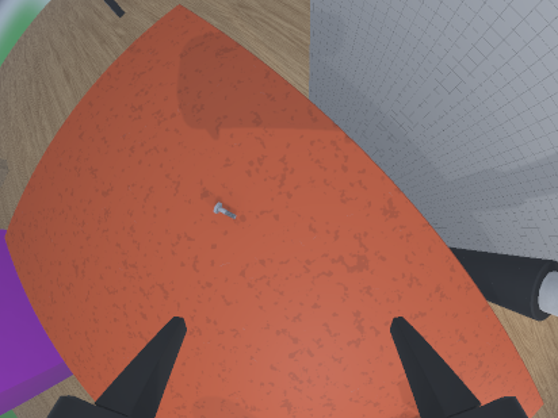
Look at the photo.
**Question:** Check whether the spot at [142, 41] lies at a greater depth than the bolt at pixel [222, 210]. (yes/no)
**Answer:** yes

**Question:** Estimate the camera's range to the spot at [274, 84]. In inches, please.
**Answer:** about 10.9 in

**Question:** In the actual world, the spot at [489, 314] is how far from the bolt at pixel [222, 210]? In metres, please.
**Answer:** about 0.356 m

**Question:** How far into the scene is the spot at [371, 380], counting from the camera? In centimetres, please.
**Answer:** about 24.3 cm

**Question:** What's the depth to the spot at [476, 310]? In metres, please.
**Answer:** about 0.235 m

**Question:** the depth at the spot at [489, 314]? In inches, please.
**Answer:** about 9.1 in

